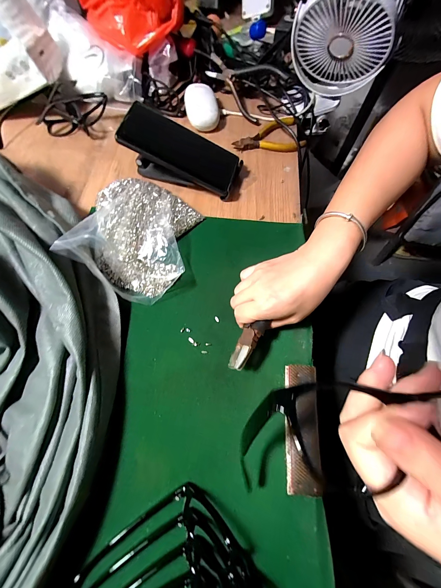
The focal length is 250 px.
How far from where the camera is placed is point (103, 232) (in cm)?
32.7

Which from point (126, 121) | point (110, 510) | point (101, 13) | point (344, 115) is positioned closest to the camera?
point (110, 510)

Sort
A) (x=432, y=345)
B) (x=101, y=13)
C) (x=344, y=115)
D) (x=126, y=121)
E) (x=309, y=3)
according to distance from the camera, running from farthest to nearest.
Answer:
1. (x=344, y=115)
2. (x=101, y=13)
3. (x=309, y=3)
4. (x=126, y=121)
5. (x=432, y=345)

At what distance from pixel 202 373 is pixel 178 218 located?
0.21 metres

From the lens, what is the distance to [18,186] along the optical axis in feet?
0.94

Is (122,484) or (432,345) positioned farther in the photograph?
(432,345)

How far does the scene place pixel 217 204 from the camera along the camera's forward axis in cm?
37.7

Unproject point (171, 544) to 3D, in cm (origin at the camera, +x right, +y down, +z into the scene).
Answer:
(-4.4, 22.5, 22.4)

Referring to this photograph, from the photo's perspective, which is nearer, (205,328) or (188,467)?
(188,467)

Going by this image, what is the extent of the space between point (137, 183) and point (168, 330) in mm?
205

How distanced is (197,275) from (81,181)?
25.0 cm

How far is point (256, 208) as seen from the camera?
0.37m

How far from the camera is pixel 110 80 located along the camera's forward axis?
0.42m

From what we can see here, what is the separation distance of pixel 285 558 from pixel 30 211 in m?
0.43

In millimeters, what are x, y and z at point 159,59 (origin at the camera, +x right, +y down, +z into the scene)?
(-109, -415, 442)

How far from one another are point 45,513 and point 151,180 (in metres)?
0.41

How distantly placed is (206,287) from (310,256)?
0.13 meters

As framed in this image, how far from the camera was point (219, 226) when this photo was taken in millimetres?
359

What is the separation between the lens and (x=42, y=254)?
25.2cm

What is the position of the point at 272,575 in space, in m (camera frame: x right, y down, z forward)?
(0.045, 0.244, 0.216)

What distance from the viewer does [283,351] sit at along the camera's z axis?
0.947 ft

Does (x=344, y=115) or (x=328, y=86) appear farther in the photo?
(x=344, y=115)

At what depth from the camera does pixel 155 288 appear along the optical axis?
0.32 meters
